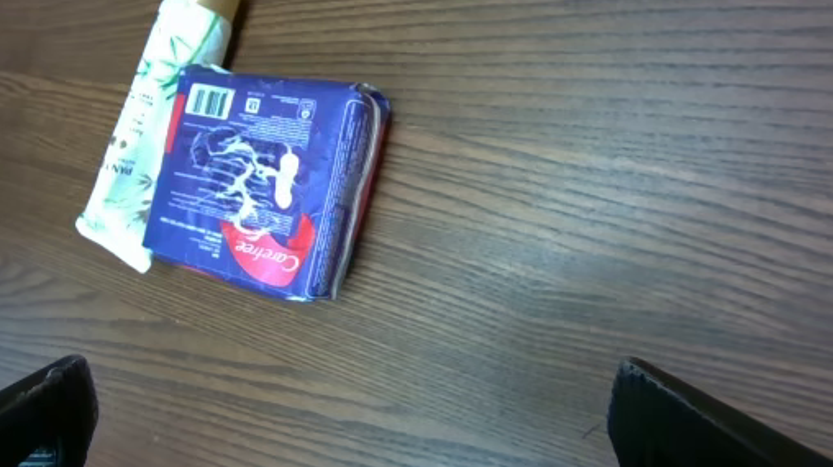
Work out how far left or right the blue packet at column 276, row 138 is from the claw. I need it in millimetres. 42 mm to the left
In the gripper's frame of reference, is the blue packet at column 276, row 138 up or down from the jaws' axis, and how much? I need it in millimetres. 24 mm down
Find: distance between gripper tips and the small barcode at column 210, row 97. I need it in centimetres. about 25.1 cm
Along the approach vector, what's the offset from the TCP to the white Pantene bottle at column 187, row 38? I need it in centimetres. about 28.5 cm
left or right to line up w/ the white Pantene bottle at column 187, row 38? left
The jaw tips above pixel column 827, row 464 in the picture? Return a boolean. true
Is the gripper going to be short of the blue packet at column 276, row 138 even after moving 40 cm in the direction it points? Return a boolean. false
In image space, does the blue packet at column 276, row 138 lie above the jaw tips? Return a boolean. true
